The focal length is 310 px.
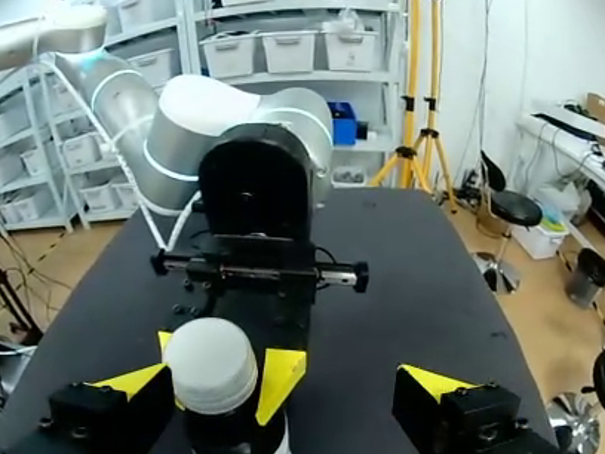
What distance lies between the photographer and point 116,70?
0.379m

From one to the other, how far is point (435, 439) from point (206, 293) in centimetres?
14.8

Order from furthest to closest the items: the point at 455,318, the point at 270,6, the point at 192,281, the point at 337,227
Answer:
1. the point at 270,6
2. the point at 337,227
3. the point at 455,318
4. the point at 192,281

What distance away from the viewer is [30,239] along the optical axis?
6.568 ft

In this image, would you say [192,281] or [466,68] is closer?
[192,281]

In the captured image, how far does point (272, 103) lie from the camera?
331 mm

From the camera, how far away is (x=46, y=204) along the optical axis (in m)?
2.084

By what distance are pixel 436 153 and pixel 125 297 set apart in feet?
7.511

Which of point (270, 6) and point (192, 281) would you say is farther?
point (270, 6)

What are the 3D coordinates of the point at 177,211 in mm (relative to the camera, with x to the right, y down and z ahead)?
(-154, -22, 365)

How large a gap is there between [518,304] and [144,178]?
179.6 cm

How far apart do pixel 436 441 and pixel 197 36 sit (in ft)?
6.337

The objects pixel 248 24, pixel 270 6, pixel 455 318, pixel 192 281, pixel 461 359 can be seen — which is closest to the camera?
pixel 192 281

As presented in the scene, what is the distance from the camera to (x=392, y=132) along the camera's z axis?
1.905 metres

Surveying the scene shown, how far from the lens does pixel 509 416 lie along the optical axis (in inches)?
2.31

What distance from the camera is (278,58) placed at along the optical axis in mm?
1491

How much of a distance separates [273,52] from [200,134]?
4.705ft

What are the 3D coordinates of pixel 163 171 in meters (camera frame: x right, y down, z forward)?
(-0.154, -0.066, 0.323)

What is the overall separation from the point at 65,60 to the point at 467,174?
2641mm

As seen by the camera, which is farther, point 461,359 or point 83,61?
point 83,61

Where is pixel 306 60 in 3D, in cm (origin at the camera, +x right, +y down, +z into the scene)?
(2.8, -89.0, 149.4)

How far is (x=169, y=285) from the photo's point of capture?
17.18 inches

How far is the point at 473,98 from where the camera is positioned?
6.496 feet
